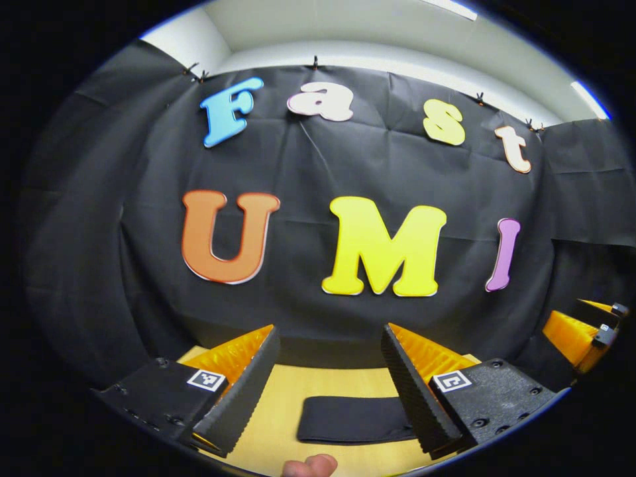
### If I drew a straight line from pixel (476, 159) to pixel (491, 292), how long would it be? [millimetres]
Approx. 540mm

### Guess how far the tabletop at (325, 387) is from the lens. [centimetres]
Approx. 52.5cm

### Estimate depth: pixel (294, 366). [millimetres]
Approx. 584mm

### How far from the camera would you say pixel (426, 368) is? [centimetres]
Approx. 7.0cm

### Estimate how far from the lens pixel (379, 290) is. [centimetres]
Approx. 54.3cm

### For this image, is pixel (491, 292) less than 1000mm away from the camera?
Yep

